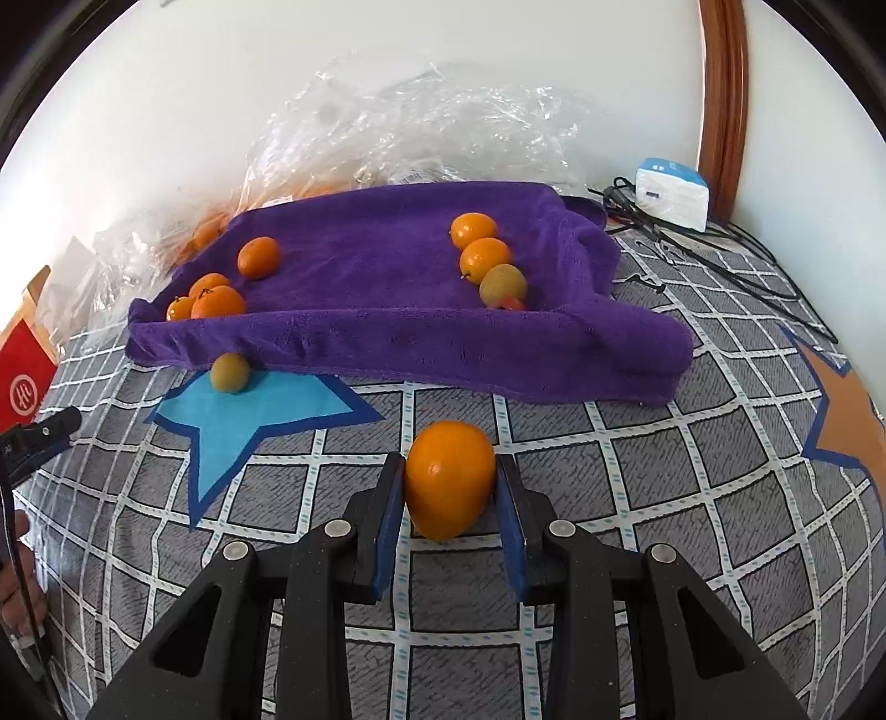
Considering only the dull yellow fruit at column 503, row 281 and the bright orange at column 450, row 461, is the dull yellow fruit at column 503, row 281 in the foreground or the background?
The background.

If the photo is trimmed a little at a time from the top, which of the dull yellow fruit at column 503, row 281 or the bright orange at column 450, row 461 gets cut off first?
The dull yellow fruit.

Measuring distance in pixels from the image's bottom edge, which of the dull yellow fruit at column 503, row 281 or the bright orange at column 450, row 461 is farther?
The dull yellow fruit.

